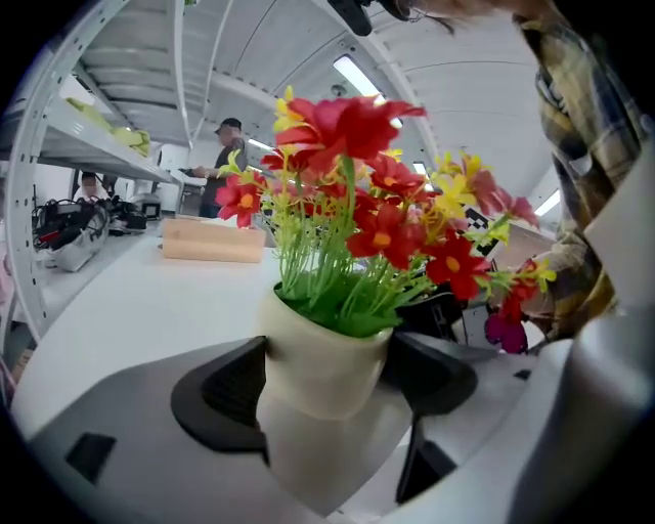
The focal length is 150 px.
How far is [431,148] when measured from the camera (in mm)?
1981

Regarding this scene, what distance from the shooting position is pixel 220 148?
368.2cm

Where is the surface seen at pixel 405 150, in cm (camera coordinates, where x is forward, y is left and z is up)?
(260.6, -156.1, 227.8)

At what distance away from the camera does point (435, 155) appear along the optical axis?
2.112 m

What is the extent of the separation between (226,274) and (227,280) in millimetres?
26

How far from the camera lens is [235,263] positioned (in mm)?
325

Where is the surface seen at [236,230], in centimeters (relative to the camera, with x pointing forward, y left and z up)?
(31.7, 21.1, 6.9)

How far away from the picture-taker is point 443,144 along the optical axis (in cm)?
193.6

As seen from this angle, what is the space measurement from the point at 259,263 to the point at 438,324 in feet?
1.261

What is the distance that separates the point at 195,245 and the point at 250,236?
4.82 inches

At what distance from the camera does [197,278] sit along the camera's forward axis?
215 mm

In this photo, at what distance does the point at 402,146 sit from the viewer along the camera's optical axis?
2511 millimetres

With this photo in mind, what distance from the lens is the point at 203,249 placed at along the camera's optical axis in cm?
27.8
